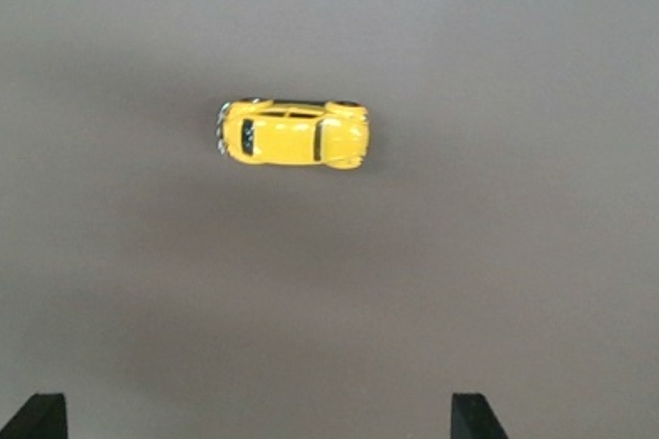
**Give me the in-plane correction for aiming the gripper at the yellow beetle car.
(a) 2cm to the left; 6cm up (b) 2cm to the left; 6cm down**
(a)

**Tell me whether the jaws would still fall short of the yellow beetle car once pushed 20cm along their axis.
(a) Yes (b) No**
(a)

